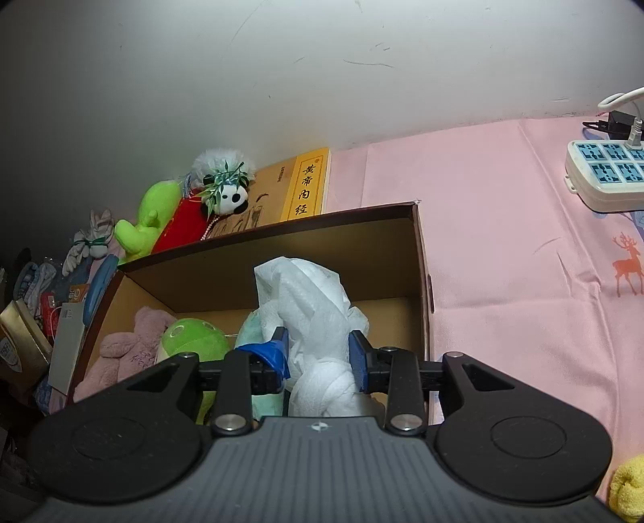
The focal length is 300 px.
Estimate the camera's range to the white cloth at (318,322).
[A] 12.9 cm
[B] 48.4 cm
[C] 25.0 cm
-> [A]
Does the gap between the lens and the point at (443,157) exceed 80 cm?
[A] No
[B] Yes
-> [A]
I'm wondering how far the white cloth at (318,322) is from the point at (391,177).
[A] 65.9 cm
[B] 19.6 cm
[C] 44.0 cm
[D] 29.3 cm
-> [D]
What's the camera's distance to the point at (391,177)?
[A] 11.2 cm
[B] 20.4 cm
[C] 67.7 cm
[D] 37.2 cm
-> [D]
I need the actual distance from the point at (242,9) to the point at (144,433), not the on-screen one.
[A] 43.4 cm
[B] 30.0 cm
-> [A]
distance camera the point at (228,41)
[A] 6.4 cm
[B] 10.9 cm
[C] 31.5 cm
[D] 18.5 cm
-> [C]
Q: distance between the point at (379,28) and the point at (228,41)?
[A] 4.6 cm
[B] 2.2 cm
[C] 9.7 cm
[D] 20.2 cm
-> [D]
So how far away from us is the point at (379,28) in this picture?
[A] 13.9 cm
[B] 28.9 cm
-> [B]
